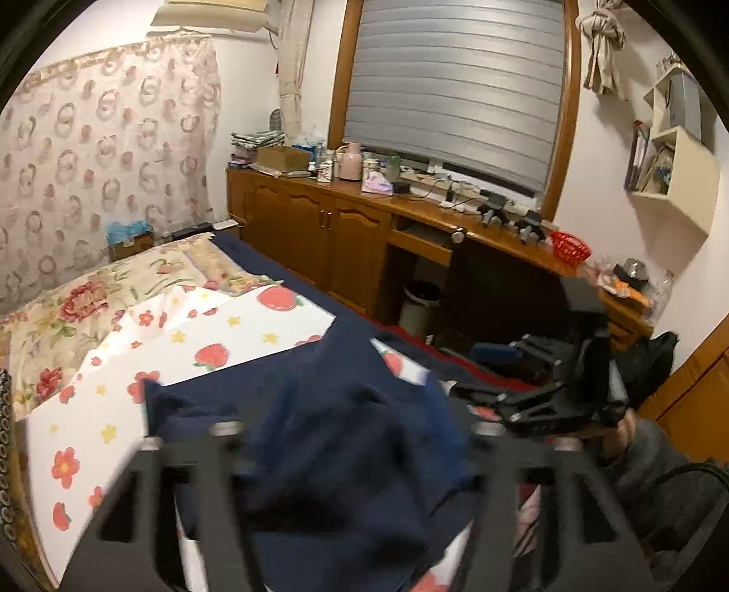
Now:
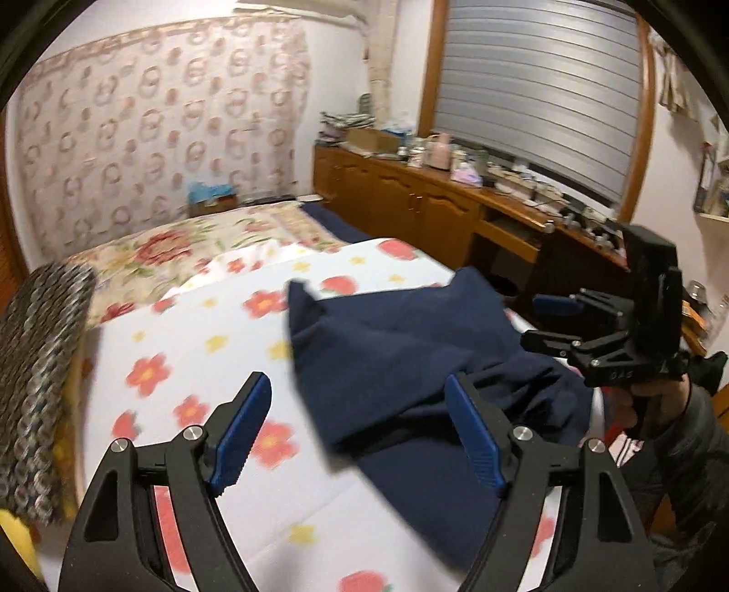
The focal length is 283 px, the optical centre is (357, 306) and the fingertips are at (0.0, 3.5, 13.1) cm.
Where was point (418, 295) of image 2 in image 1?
[287, 359]
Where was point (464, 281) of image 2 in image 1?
[337, 334]
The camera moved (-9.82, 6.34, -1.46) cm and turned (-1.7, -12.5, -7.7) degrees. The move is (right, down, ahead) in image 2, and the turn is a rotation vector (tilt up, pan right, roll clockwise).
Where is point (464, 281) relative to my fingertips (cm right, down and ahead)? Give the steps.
Match in image 1: (337, 334)
Lens distortion: too large to triangulate
Estimated depth: about 34.3 cm
Right of the camera: about 13.7 cm
Down from the camera: about -3.2 cm
Offset = (right, down, depth) - fingertips = (13.7, -3.2, 34.3) - (0.0, 3.5, 13.1) = (13.7, -6.7, 21.2) cm
Between the fingers? no
